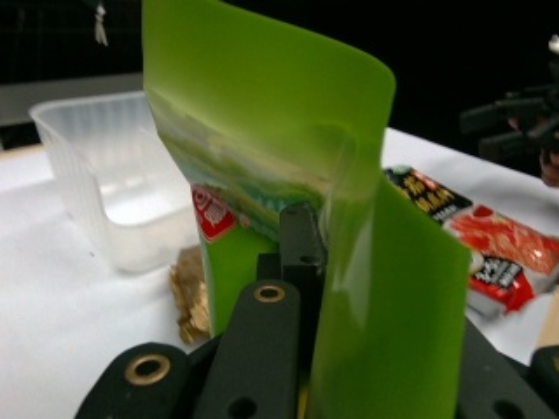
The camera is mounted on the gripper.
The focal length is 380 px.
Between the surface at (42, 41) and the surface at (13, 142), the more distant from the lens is the surface at (13, 142).
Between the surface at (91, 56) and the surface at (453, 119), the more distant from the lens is the surface at (91, 56).
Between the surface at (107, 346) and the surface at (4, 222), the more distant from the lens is the surface at (4, 222).
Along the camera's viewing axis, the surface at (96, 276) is 0.29m out.
